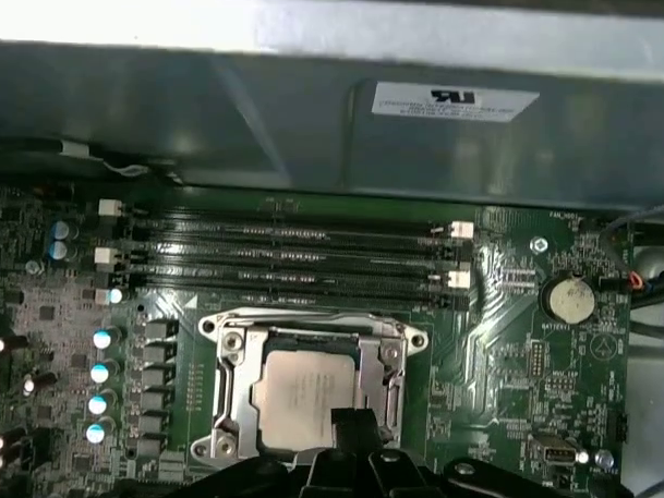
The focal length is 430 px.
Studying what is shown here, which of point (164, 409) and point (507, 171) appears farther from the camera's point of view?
point (164, 409)

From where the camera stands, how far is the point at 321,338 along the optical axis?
190 mm

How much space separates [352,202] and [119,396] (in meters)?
0.137

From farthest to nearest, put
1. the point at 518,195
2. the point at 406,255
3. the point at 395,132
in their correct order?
1. the point at 406,255
2. the point at 518,195
3. the point at 395,132

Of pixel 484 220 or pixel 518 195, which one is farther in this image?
pixel 484 220

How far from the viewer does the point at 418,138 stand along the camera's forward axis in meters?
0.111

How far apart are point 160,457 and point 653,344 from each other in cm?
23.9

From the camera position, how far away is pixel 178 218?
0.635 feet

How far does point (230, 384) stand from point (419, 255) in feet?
0.330

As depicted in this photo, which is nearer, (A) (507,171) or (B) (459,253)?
(A) (507,171)

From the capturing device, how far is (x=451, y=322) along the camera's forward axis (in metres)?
0.195

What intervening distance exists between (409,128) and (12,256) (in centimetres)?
19.1

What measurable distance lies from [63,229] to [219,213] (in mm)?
68

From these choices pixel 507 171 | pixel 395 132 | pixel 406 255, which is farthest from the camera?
pixel 406 255

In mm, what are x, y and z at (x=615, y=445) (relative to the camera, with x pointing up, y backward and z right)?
(-88, -191, 127)

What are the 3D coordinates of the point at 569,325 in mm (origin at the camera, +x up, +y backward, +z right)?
(-35, -195, 108)

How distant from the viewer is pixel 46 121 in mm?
121

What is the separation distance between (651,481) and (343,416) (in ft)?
0.551

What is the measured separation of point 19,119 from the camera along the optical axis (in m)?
0.120

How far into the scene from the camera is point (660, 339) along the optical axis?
8.22 inches

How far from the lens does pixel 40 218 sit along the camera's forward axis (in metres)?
0.195

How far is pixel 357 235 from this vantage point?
0.635ft

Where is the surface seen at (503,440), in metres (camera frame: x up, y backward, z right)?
(-0.087, -0.193, 0.077)
